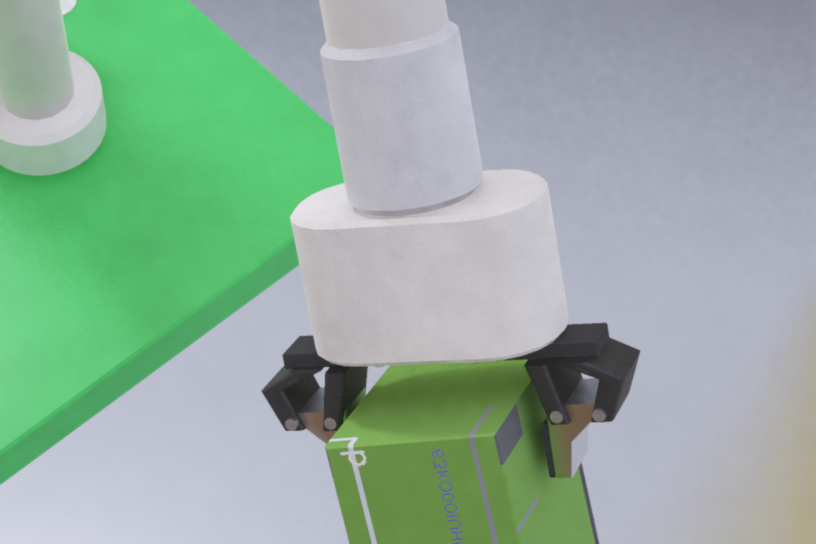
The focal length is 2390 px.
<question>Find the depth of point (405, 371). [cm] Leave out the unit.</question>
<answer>87</answer>
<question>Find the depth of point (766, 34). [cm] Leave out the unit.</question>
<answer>260</answer>
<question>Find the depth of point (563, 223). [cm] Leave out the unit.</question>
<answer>245</answer>
